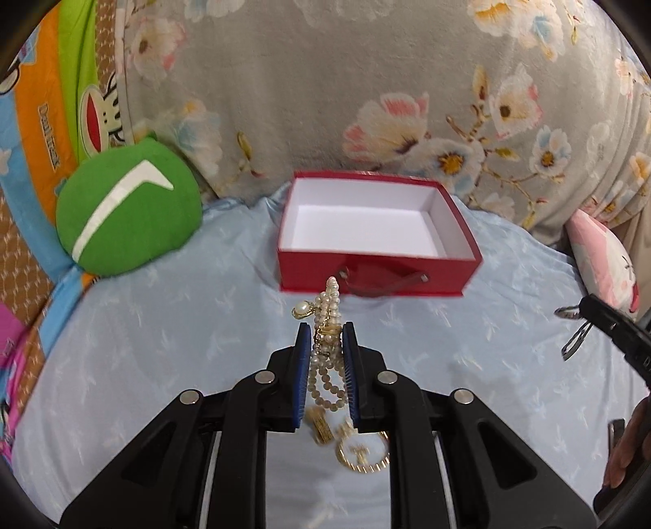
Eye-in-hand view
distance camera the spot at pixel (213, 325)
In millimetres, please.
approx. 336 millimetres
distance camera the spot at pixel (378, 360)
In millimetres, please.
approx. 90 millimetres
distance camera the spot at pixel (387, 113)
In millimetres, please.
approx. 432 millimetres
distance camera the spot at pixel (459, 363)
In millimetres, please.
approx. 306 millimetres
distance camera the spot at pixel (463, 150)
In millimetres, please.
approx. 474 millimetres
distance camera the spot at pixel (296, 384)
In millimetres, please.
approx. 75 millimetres
